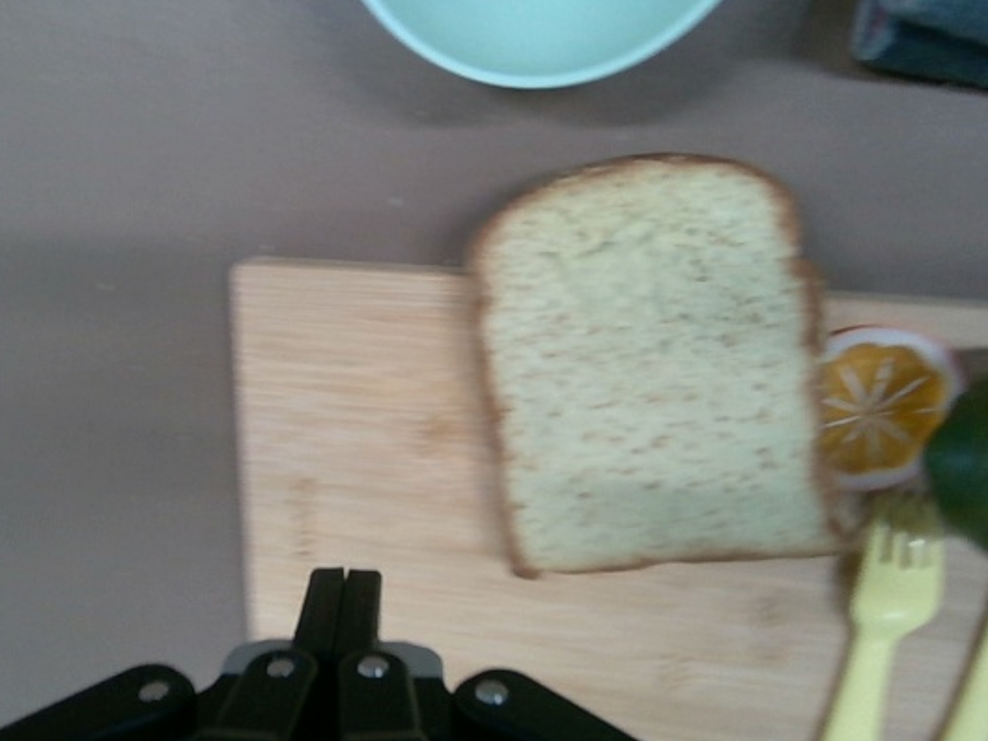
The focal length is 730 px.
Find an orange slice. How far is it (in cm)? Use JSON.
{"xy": [878, 407], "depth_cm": 24.0}
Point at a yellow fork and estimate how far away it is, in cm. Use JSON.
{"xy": [882, 639], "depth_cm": 25.9}
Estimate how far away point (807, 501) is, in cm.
24.7
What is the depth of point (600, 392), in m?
0.25
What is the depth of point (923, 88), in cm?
22.6
